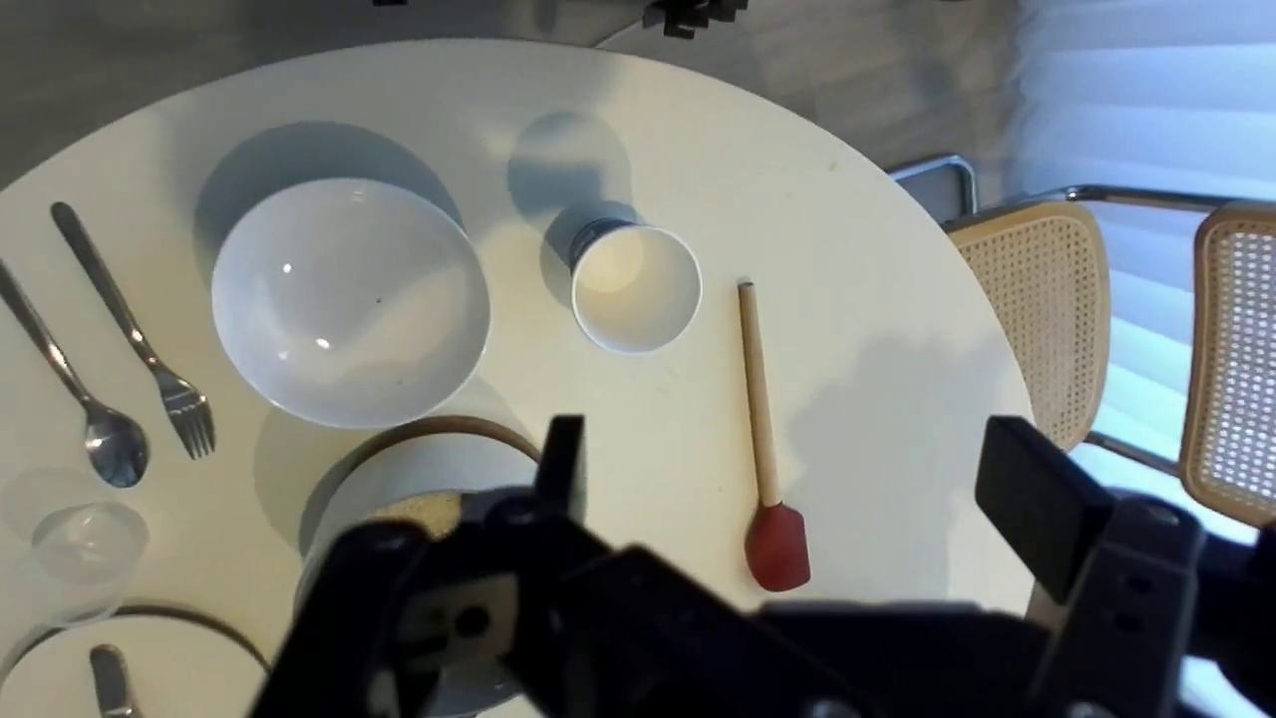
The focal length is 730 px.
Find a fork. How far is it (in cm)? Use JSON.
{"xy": [141, 339], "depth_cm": 52.0}
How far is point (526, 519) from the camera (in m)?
0.114
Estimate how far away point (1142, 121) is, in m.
1.230
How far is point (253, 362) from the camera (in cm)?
50.4
